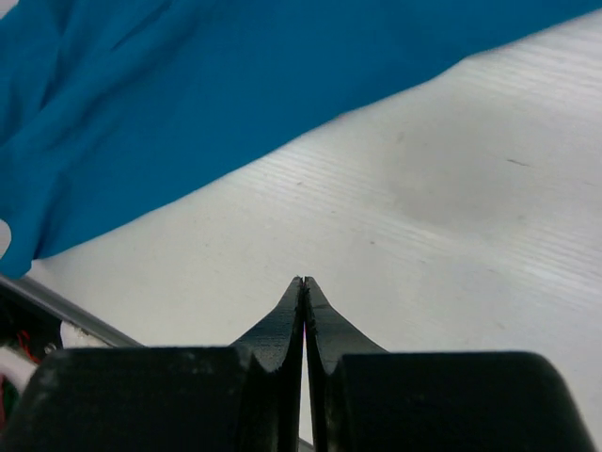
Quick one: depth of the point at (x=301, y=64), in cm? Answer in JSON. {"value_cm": 21.2}
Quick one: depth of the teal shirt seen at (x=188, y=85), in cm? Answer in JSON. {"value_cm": 24.4}
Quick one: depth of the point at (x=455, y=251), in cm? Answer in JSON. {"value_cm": 21.8}
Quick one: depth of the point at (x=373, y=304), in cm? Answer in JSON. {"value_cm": 25.2}
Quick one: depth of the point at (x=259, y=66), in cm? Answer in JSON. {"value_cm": 22.1}
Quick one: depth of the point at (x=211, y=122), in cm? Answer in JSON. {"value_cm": 24.7}
